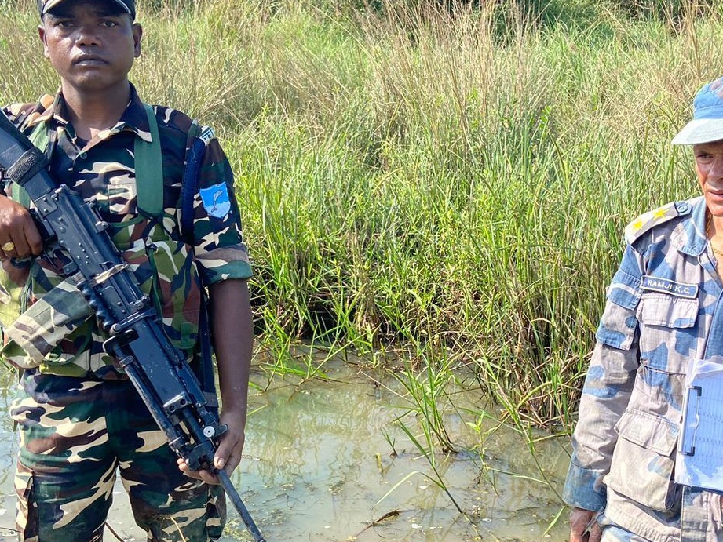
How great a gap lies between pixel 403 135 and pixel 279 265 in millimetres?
2062

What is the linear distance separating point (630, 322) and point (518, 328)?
6.11ft

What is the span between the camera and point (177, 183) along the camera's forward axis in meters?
2.66

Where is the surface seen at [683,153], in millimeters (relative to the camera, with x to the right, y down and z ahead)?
(1440, -528, 4335)

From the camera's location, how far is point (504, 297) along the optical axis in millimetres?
4313

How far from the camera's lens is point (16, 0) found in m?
12.4

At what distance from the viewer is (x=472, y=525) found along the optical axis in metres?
3.57

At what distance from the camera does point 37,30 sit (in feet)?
30.1

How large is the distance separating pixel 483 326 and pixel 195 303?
191 centimetres

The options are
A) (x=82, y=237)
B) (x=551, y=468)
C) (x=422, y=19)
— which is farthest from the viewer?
(x=422, y=19)

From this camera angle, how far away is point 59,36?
104 inches

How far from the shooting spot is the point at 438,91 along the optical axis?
6573 millimetres

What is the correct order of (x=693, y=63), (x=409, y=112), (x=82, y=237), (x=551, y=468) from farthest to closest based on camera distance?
1. (x=409, y=112)
2. (x=693, y=63)
3. (x=551, y=468)
4. (x=82, y=237)

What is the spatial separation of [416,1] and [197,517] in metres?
8.37

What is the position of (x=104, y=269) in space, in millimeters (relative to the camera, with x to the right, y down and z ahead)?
(-645, -2, 2541)

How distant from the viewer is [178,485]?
2.73m

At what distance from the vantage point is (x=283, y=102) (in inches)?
315

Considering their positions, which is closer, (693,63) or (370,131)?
(693,63)

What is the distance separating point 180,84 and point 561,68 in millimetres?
2966

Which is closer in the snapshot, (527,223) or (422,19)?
(527,223)

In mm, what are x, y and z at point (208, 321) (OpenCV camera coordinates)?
(-430, 144, 2811)

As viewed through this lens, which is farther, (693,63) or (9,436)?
(693,63)

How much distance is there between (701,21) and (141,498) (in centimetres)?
606
